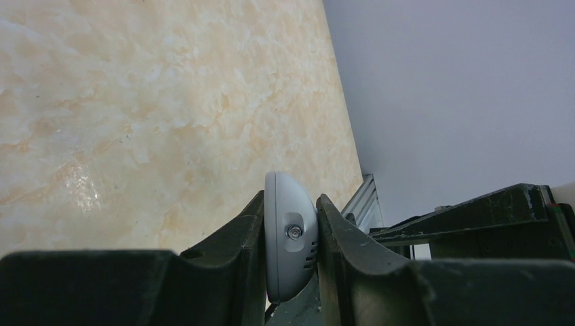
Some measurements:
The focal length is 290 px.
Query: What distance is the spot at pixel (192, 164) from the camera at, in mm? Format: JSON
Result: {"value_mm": 317}
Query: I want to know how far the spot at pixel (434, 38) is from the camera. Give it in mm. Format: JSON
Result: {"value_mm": 657}
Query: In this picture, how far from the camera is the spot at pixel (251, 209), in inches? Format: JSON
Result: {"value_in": 4.7}
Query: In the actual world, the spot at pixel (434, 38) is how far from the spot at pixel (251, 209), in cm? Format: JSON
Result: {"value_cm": 70.3}
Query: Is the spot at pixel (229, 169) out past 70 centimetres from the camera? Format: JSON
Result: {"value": false}
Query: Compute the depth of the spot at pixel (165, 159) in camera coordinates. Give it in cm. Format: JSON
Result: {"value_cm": 28.8}
